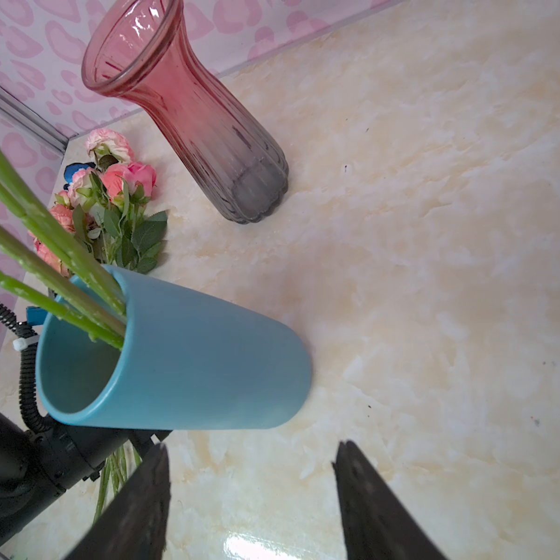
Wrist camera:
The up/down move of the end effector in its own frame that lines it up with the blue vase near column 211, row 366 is 4.2 cm down.
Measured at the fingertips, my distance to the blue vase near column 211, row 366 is 9.9 cm.
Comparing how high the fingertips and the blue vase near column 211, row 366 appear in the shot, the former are lower.
